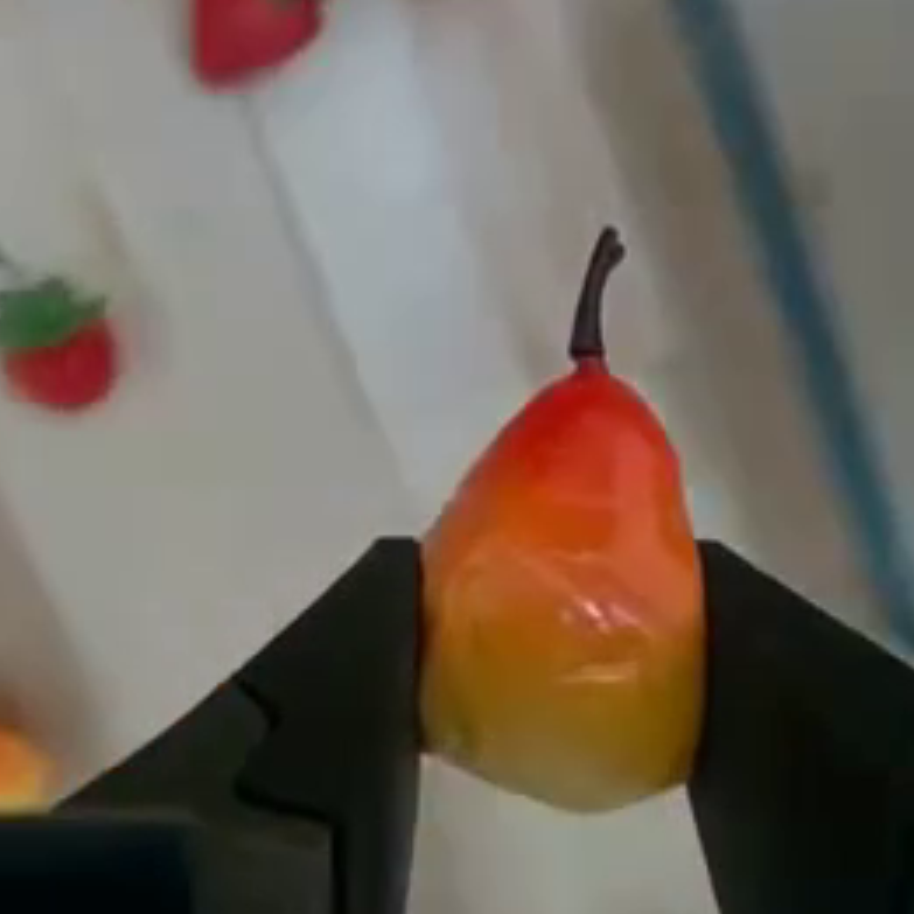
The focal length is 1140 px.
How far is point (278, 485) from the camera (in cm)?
29.8
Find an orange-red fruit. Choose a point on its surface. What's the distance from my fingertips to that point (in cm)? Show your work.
Where the fingertips would meet: pixel (552, 584), depth ≈ 10.9 cm
Orange-red fruit: pixel (562, 684), depth ≈ 8.9 cm
Ahead = object depth − fingertip depth = 8.9 − 10.9 = -2.0 cm
Right of the fingertips ≈ -0.1 cm
Down from the fingertips ≈ 0.5 cm
Distance = √(ahead² + right² + down²) = √((-2.0)² + (-0.1)² + 0.5²) = 2.1 cm
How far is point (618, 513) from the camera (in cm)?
9.6
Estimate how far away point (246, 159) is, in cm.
29.1
